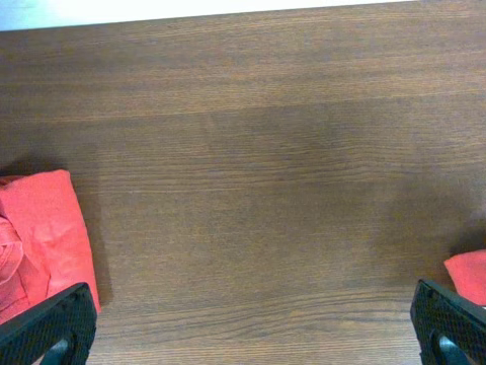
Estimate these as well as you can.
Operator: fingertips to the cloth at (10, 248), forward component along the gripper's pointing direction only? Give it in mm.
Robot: ~220 mm
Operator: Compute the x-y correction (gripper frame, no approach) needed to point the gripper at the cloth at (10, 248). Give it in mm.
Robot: Left: 272 mm, down: 152 mm
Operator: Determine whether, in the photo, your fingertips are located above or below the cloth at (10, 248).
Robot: Below
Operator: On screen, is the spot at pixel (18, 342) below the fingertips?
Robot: Yes
